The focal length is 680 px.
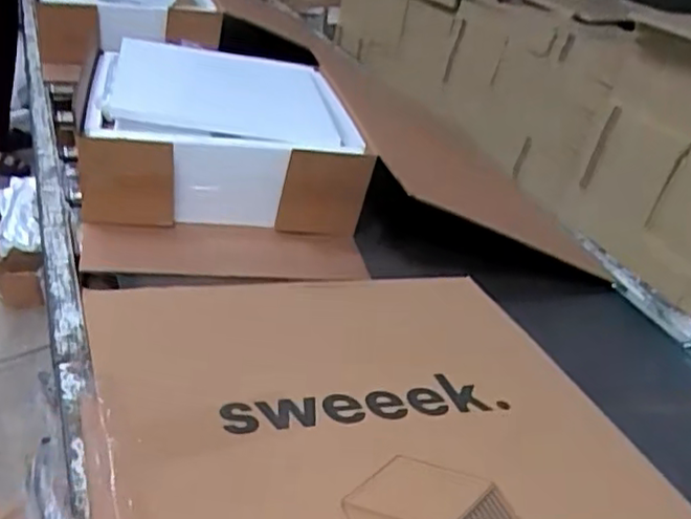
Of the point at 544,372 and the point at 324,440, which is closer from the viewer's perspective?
the point at 324,440

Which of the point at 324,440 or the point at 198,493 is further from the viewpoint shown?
the point at 324,440

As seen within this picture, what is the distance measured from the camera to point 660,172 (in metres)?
2.333

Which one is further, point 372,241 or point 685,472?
point 372,241

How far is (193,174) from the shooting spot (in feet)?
3.731

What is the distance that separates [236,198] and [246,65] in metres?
0.415

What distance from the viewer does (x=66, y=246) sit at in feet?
3.499

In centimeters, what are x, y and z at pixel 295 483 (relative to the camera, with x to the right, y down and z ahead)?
(-3.9, 17.6, 51.7)

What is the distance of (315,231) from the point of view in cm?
121.8

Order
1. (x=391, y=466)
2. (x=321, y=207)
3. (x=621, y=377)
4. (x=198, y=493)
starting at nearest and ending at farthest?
(x=198, y=493), (x=391, y=466), (x=621, y=377), (x=321, y=207)

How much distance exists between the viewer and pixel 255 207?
1.185 m

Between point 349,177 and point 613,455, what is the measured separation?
25.78 inches

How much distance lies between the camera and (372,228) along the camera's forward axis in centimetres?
123.6

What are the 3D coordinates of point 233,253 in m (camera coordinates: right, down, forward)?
(-0.194, -0.010, 1.162)

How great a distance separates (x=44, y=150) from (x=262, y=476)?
1048 mm

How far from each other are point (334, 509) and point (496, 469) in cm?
15.5

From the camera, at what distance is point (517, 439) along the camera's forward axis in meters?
0.626

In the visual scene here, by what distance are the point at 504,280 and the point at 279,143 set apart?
1.499 feet

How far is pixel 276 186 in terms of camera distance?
1.170 metres

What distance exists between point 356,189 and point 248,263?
0.217 metres

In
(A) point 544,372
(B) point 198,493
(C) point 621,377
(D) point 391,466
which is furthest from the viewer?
(C) point 621,377

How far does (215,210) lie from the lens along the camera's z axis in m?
1.179

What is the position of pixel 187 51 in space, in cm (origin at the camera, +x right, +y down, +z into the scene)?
(-33.4, -42.8, 144.8)
